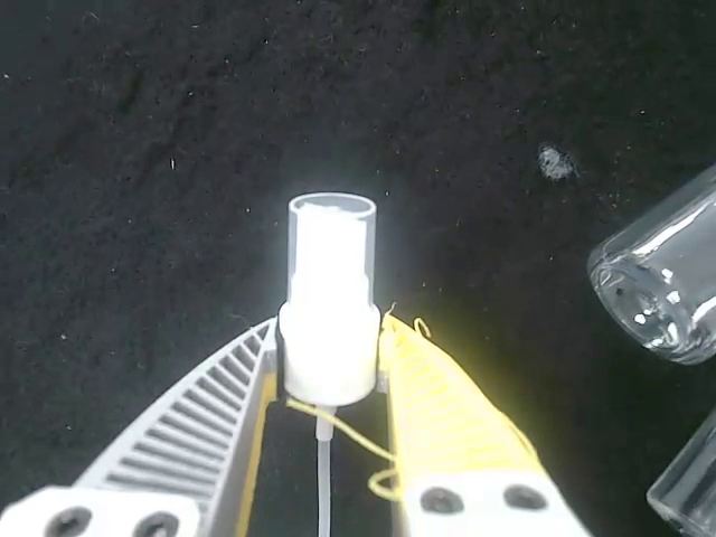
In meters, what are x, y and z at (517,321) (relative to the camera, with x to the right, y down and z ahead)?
(0.058, 0.020, 0.171)

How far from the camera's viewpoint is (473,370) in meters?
0.171

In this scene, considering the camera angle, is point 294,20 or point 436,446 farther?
point 294,20

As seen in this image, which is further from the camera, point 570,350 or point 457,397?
point 570,350

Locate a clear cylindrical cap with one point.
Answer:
[330, 297]

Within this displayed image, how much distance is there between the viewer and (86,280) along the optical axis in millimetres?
186

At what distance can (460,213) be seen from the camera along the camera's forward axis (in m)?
0.177

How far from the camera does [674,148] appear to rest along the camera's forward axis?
17.4 cm

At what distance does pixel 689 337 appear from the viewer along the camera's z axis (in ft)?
0.455

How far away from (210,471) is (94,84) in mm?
170

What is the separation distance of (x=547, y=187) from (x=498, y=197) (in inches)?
0.66

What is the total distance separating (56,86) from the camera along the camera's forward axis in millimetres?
198

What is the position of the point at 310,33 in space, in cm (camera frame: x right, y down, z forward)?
(-1.3, -8.6, 19.2)

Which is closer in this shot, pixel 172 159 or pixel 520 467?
pixel 520 467

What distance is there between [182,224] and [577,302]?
0.140 m

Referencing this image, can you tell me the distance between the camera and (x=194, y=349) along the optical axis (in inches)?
7.06

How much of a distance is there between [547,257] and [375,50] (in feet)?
0.318

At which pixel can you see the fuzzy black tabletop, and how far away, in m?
(133,134), 0.192 m

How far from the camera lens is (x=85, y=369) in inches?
7.16
